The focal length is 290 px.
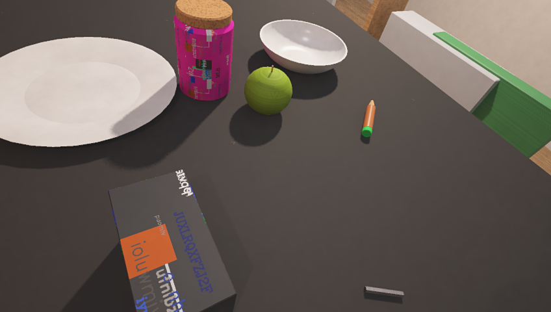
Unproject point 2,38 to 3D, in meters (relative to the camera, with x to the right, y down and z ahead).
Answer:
(-0.458, -0.197, 0.490)

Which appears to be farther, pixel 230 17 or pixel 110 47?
pixel 110 47

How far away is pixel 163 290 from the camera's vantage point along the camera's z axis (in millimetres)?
206

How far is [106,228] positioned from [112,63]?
308 millimetres

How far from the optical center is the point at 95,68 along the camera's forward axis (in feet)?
1.552

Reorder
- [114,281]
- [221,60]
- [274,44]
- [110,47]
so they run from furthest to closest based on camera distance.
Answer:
[274,44]
[110,47]
[221,60]
[114,281]

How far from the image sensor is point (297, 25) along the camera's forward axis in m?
0.630

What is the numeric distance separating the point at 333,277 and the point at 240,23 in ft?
1.911

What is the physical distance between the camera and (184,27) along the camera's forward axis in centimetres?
38.4

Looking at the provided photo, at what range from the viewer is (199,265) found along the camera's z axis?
222 mm

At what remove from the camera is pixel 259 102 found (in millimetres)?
432

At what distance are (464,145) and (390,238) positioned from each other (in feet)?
0.880

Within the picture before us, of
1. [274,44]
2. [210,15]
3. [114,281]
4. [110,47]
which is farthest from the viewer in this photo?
[274,44]

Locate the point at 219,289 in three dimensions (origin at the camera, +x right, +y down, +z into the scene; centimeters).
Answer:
(-4.1, 9.7, 21.3)

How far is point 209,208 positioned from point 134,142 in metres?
0.144

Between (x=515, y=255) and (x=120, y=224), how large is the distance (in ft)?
1.507

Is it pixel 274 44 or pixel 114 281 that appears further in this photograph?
pixel 274 44

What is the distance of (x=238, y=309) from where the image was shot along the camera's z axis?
0.913 feet

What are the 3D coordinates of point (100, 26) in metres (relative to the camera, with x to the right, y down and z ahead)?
(-0.339, -0.250, 0.564)

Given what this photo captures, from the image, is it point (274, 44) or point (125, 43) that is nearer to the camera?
point (125, 43)

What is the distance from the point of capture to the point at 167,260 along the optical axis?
220 mm

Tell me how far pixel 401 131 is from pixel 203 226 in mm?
394

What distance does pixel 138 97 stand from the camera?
1.459 ft
